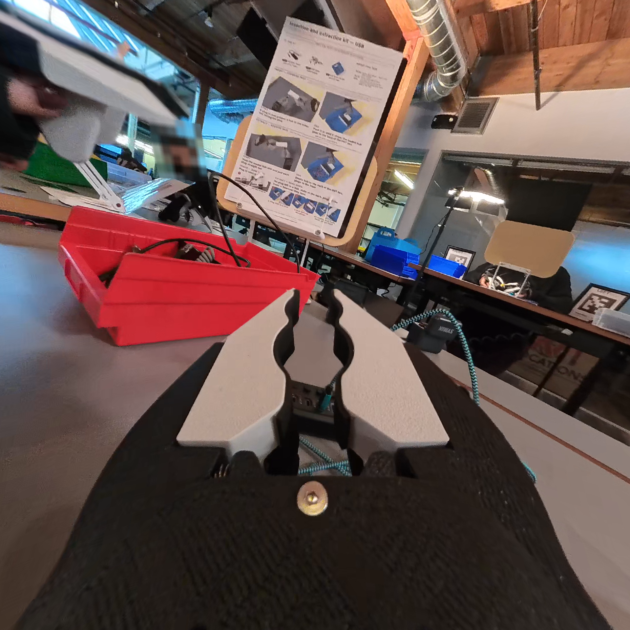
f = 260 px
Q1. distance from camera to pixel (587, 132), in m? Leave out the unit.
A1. 2.762

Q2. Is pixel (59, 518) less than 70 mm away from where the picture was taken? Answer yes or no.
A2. No

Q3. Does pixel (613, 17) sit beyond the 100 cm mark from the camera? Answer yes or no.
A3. Yes

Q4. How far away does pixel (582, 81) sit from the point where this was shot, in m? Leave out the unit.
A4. 2.721

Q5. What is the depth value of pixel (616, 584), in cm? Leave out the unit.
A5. 20.1

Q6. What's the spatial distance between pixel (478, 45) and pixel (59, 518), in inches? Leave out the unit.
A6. 193.6

